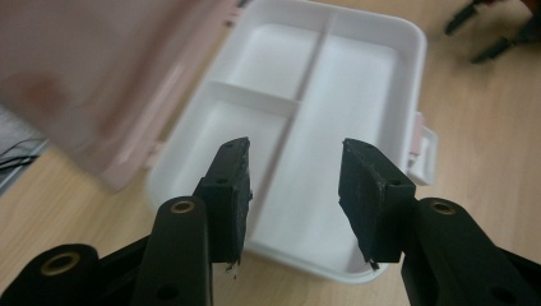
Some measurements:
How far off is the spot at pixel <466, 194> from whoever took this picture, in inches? Roughly 11.7 in from the viewpoint.
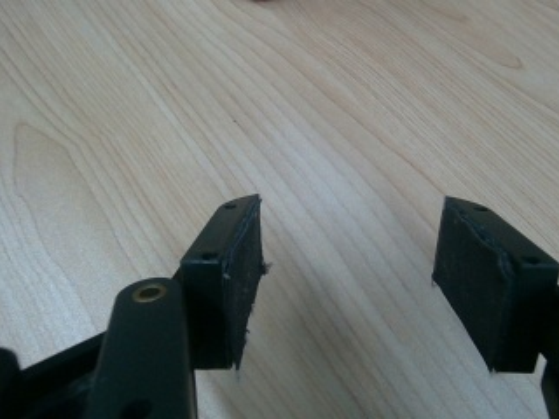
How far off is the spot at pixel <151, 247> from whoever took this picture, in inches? Roughly 5.7 in from the viewpoint.
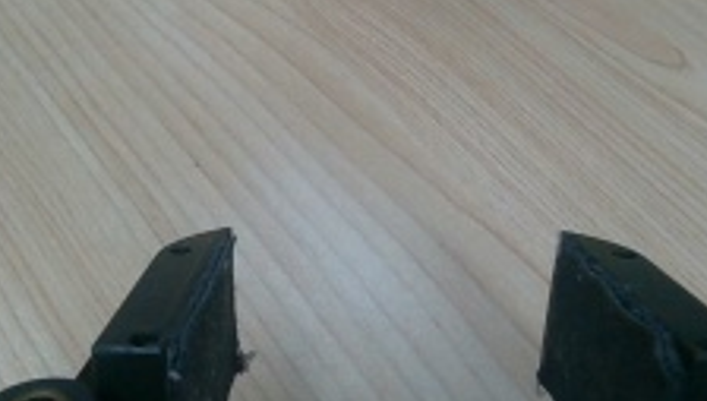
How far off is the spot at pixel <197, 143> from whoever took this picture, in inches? Roughly 7.2 in from the viewpoint.
